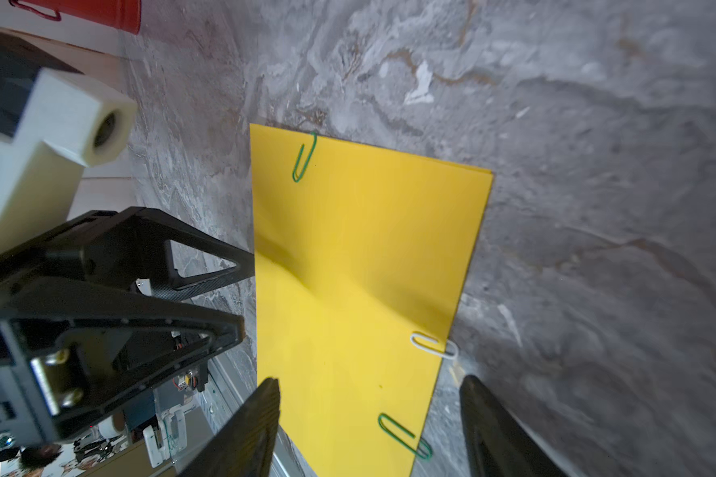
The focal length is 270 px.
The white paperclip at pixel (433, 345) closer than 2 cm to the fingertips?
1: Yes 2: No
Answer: 2
